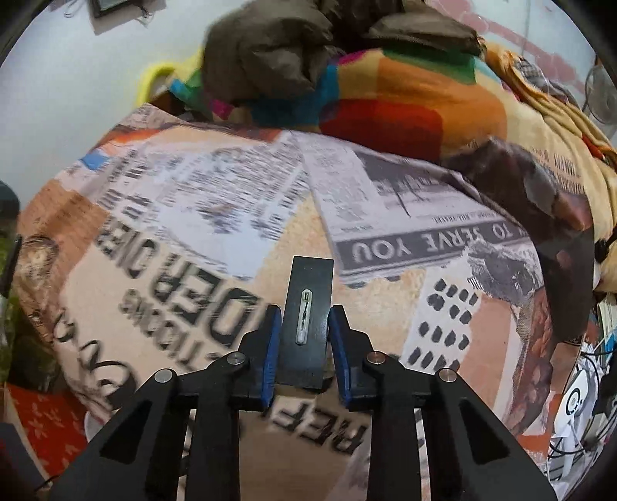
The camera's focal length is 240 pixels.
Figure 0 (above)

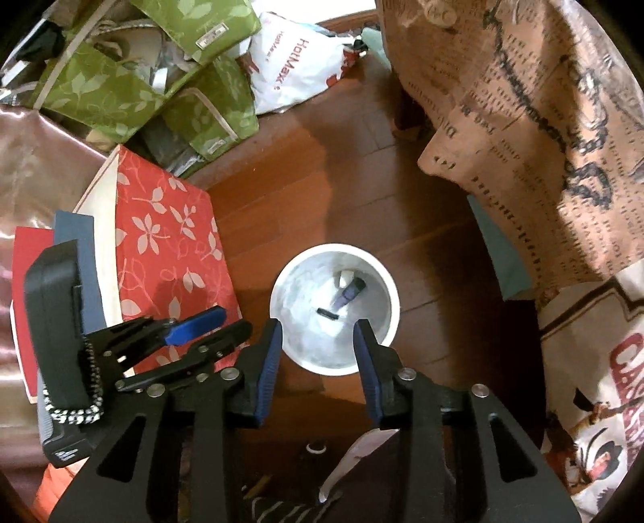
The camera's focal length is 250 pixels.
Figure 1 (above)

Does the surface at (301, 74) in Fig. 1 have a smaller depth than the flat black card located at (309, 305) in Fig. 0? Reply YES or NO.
NO
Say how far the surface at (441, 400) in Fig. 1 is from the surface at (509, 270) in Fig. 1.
45.3 cm
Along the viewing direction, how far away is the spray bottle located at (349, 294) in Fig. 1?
48.6 cm
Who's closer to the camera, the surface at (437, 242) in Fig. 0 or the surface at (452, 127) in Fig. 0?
the surface at (437, 242) in Fig. 0
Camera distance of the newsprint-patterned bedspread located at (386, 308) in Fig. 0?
14.6 cm
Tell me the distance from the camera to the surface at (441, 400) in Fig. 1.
6.6 cm
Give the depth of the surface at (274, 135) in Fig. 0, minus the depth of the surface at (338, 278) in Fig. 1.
-25.5 cm
